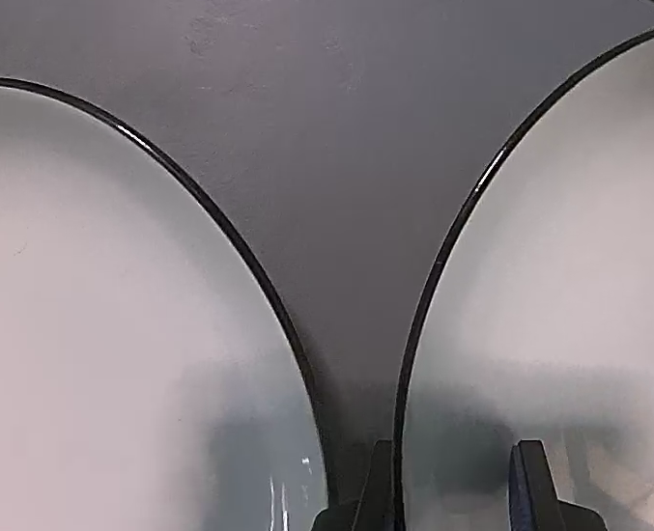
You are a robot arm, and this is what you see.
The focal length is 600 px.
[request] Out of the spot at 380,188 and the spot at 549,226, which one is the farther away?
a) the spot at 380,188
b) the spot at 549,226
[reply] a
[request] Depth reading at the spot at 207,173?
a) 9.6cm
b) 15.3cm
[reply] b
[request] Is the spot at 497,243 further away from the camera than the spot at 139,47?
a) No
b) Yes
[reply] a
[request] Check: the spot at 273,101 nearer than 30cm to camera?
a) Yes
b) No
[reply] a
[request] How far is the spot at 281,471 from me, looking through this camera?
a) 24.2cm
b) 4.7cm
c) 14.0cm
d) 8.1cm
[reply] c
